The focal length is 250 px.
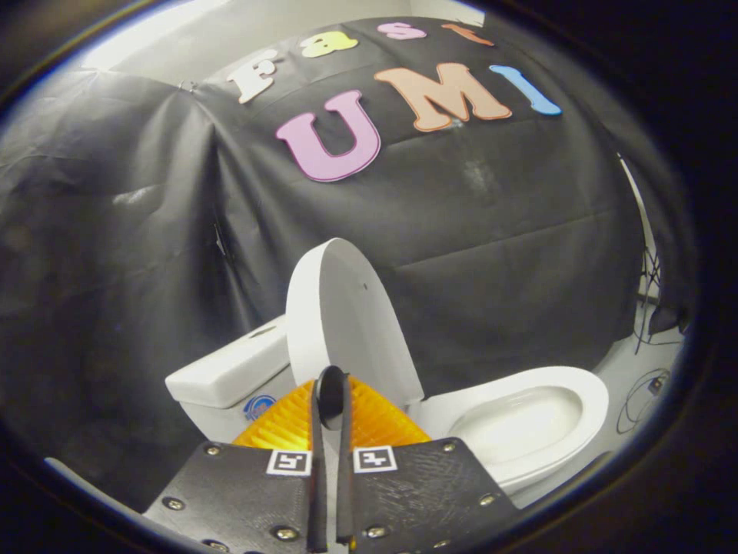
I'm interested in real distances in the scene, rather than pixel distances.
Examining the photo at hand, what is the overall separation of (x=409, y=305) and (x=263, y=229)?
53.7 centimetres

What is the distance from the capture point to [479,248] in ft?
2.204

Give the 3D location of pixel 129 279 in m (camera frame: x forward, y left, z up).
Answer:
(0.392, 0.555, 0.001)

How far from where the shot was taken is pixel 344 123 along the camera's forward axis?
26.26 inches

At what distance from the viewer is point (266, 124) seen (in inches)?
28.53

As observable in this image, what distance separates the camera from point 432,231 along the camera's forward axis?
0.699 meters

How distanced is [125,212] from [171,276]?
0.855ft

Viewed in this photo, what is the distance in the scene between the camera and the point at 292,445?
7.1 cm

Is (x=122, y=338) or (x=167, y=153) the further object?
(x=167, y=153)

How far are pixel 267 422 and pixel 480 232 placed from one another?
2.352 feet

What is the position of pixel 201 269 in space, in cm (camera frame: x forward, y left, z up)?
(56.1, 43.8, 2.7)

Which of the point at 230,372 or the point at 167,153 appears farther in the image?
the point at 167,153

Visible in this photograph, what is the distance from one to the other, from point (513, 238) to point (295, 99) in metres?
0.900

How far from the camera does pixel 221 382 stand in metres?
0.173

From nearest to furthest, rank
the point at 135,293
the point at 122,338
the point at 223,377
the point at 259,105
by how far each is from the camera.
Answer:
the point at 223,377 → the point at 122,338 → the point at 135,293 → the point at 259,105

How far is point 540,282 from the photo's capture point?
632 millimetres

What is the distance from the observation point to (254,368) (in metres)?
0.213
